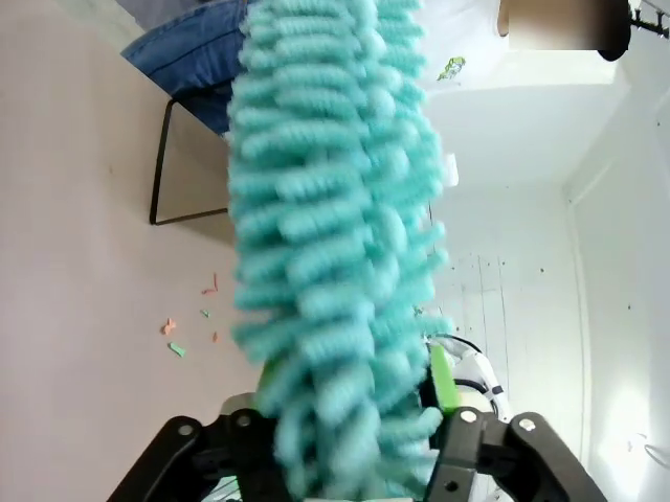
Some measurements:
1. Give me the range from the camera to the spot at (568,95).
2.12 m
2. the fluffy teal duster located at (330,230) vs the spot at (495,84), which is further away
The spot at (495,84)
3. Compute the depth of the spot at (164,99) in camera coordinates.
0.52 m
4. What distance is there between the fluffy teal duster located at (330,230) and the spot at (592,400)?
4.20 m
